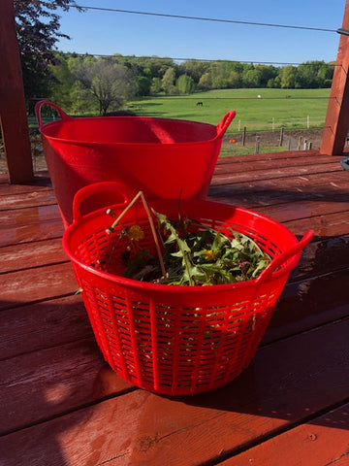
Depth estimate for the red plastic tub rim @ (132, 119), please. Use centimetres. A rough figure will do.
Estimated at 149 centimetres.
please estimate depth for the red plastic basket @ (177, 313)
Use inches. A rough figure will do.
Its depth is about 32 inches.
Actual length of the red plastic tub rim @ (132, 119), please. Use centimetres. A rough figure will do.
Approximately 51 centimetres.
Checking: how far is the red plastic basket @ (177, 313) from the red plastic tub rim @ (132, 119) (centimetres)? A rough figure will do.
The distance is about 83 centimetres.
